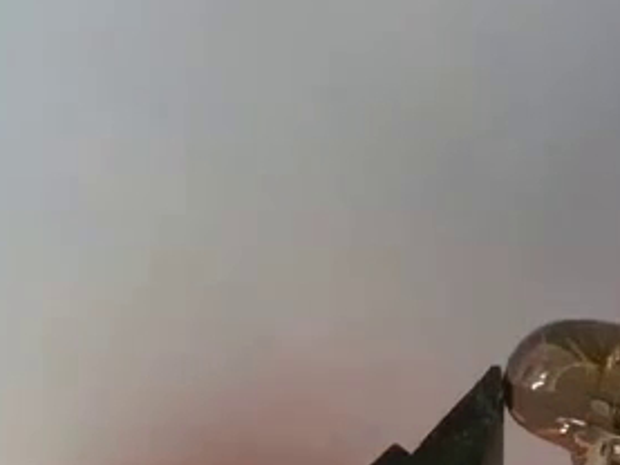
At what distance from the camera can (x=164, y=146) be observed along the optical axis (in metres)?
0.137

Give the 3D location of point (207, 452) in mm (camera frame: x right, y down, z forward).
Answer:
(-21, 46, 159)

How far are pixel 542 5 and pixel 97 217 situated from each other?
3.49 inches

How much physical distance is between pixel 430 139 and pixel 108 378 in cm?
8.4

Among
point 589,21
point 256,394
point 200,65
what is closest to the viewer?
point 589,21

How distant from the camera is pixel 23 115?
5.60 inches

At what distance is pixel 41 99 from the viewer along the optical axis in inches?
5.53

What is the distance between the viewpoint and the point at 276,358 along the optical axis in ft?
0.481

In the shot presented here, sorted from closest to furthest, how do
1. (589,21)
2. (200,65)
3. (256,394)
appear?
(589,21), (200,65), (256,394)

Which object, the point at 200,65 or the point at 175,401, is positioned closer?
the point at 200,65

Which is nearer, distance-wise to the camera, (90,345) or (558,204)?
(558,204)

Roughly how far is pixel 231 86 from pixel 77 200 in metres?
0.038

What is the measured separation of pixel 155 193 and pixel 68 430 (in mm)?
60

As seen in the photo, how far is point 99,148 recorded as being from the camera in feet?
0.461

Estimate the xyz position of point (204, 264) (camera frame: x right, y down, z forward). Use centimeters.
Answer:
(-1.9, 0.6, 14.3)

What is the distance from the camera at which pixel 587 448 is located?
93 mm

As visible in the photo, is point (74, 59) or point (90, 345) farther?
point (90, 345)

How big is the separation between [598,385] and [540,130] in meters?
0.045

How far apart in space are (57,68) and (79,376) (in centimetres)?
6.2

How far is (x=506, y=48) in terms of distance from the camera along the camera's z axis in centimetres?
11.4

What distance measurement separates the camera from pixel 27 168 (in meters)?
0.146

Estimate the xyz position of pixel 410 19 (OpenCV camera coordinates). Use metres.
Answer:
(0.016, -0.034, 0.117)

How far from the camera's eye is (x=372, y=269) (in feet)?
0.440
